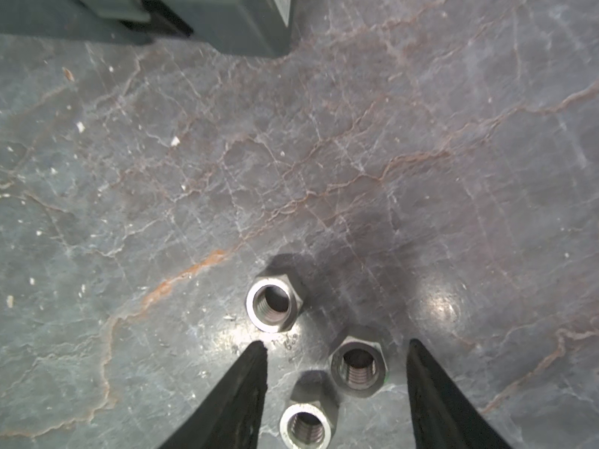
**Question:** Cropping in from just one edge, from which edge, top or bottom, would the hex nut at x=309, y=420 survive longer than the silver nut at x=266, y=303?
**Answer:** top

**Question:** Suppose the image is rotated 180 degrees. Which of the hex nut at x=309, y=420 or the silver nut at x=266, y=303 would end up nearer the top edge?
**Answer:** the hex nut

